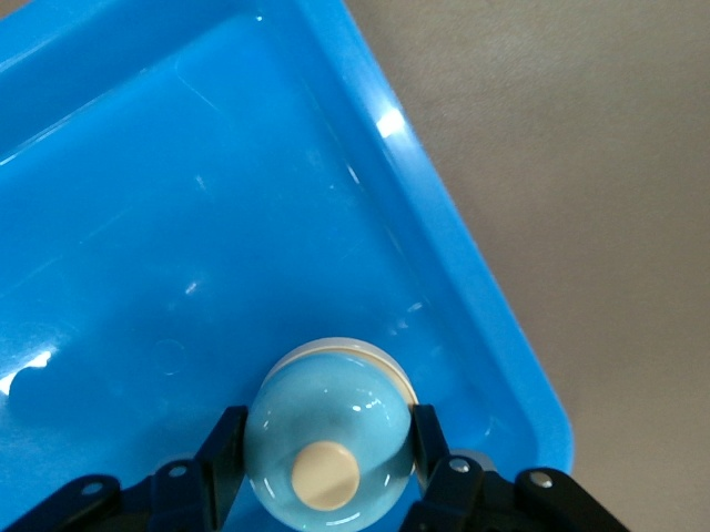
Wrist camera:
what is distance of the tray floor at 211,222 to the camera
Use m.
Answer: 0.186 m
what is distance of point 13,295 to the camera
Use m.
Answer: 0.188 m
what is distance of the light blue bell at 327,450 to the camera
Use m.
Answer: 0.125 m
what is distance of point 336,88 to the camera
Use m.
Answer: 0.158 m
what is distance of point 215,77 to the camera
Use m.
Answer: 0.179 m
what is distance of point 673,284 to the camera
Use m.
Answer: 0.196 m
